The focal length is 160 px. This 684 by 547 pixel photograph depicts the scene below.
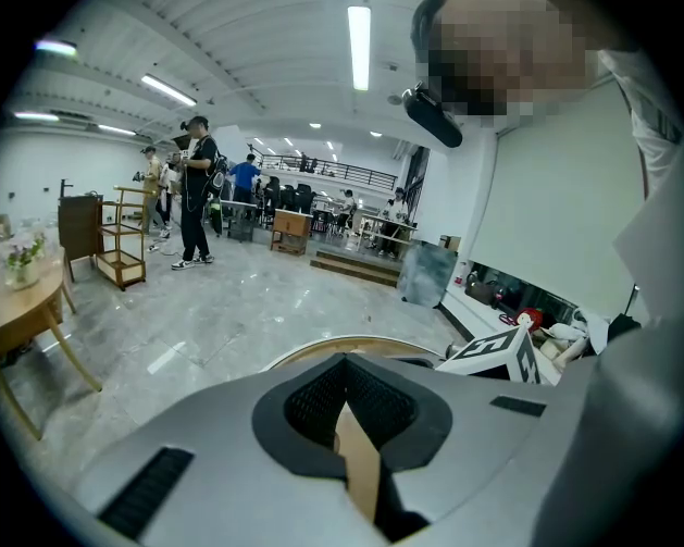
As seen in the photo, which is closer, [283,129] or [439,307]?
[439,307]

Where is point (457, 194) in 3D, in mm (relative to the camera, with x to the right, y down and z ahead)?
(1680, -1160, 1978)

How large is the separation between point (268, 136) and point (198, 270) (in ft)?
13.806

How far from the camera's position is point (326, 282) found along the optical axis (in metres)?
1.999

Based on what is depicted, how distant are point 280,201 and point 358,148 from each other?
2.417 m

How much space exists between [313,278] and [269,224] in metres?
2.368

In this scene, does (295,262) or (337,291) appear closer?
(337,291)

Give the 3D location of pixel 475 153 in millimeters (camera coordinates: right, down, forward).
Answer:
(1777, -1593, 1532)

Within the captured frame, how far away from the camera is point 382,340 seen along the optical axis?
44.7cm

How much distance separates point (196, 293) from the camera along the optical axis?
1.056m

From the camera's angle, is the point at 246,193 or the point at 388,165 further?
the point at 388,165

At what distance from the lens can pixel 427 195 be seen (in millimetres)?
3093

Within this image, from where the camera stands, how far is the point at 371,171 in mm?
3862

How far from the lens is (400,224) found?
289.1cm

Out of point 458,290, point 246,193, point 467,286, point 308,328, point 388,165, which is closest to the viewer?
point 308,328

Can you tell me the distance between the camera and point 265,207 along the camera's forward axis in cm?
329.1

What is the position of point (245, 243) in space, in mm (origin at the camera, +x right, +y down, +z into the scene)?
(-1887, -596, 2914)

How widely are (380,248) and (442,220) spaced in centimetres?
169.3

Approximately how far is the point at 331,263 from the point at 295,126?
3696mm

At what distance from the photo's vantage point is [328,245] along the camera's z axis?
3.282 m

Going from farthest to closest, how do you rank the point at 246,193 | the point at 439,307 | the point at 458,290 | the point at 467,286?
the point at 246,193 → the point at 439,307 → the point at 458,290 → the point at 467,286

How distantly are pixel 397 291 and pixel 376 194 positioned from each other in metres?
3.025

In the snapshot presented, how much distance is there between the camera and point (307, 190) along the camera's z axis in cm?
319.2
